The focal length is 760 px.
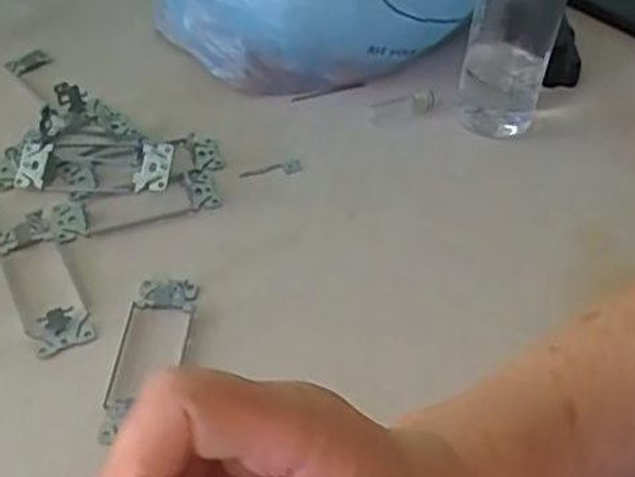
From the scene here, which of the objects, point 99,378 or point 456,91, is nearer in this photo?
point 99,378

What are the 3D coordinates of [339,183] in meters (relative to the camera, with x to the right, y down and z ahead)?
(0.015, -0.037, 0.518)

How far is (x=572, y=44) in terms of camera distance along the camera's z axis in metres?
0.614

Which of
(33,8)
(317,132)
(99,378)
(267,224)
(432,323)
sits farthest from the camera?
(33,8)

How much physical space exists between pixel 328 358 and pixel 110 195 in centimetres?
18.0

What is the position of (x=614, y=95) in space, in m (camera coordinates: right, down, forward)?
(0.232, -0.112, 0.604)

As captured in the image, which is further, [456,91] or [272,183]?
[456,91]

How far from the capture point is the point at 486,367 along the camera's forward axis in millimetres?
427

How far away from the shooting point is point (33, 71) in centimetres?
59.0

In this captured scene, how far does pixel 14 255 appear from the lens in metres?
0.457

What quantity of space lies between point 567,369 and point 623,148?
0.288 meters

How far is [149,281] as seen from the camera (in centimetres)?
45.0

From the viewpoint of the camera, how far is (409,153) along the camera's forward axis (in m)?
0.541

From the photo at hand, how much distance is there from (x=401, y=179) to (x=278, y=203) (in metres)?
0.088

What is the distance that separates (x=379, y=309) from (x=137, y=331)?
141 mm

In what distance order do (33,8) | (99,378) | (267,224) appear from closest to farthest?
(99,378)
(267,224)
(33,8)

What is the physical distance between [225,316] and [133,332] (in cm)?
5.3

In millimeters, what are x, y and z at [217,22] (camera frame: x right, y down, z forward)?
(-74, -160, 560)

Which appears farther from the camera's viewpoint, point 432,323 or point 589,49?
point 589,49

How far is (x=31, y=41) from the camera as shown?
0.612 meters

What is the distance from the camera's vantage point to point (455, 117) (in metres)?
0.574

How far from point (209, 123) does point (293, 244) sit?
120mm

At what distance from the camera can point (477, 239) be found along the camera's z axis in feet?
1.624
